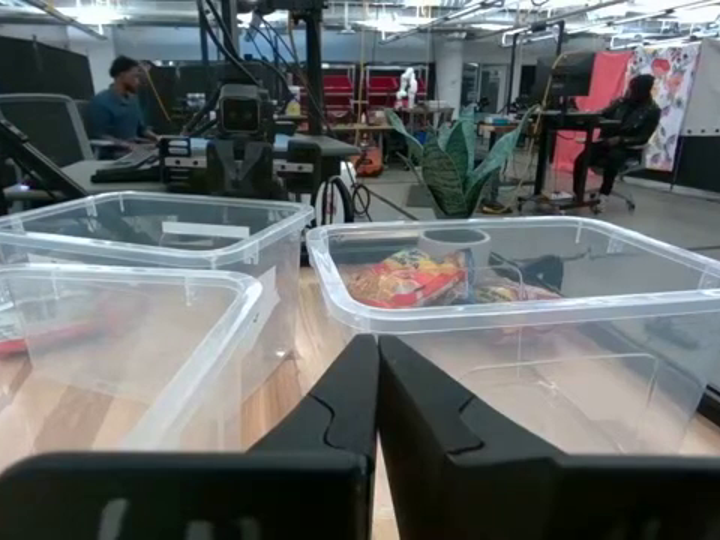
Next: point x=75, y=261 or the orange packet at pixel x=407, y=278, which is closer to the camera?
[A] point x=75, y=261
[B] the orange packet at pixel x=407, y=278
A
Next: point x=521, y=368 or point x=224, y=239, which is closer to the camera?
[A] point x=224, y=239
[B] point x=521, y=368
B
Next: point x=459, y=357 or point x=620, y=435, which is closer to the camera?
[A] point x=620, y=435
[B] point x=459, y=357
B
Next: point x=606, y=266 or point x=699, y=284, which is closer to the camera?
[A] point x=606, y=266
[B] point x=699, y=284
B
